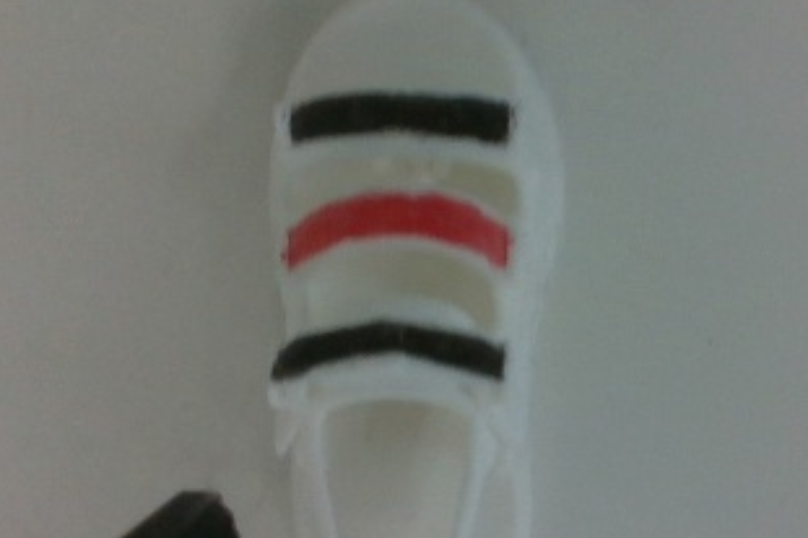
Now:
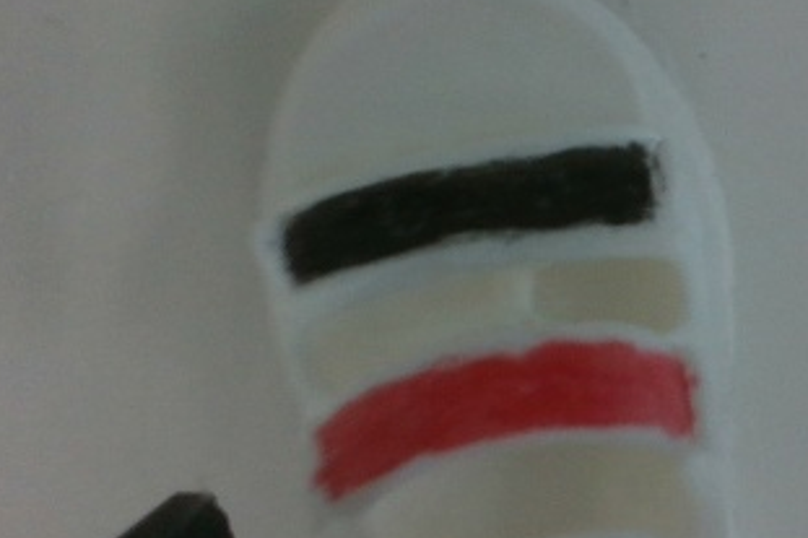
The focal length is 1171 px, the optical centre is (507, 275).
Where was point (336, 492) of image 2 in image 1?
[292, 263]
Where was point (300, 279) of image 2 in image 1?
[295, 140]
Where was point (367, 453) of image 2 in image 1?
[316, 240]
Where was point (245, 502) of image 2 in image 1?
[221, 321]
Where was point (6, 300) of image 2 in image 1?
[94, 160]
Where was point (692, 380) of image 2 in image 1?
[510, 241]
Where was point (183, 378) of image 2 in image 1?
[199, 231]
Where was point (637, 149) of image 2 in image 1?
[504, 104]
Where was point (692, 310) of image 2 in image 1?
[522, 210]
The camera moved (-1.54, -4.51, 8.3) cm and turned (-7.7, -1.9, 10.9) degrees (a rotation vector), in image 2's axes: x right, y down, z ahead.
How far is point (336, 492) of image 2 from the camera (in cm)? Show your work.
Same point in image 1: (292, 263)
Lens distortion: small
With the camera's turn undone = (292, 263) rotated by (7.7, 1.9, -10.9) degrees = (317, 143)
Shift in y = 143 − 492 = -349 px
Pixels from centre = 143 − 275 = -132 px
Depth = (focal length × move down − pixels from centre × move ahead) / shift = (1171 × (-4.51) − (-132) × 8.3) / (-349) = (-5281.21 − (-1095.6)) / (-349) = -4185.61 / (-349) = 12.0 cm
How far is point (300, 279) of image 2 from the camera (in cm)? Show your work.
Same point in image 1: (295, 140)
Lens distortion: small
With the camera's turn undone = (295, 140) rotated by (7.7, 1.9, -10.9) degrees = (293, 19)
Shift in y = 19 − 279 = -260 px
Pixels from centre = 19 − 275 = -256 px
Depth = (focal length × move down − pixels from centre × move ahead) / shift = (1171 × (-4.51) − (-256) × 8.3) / (-260) = (-5281.21 − (-2124.8)) / (-260) = -3156.41 / (-260) = 12.1 cm
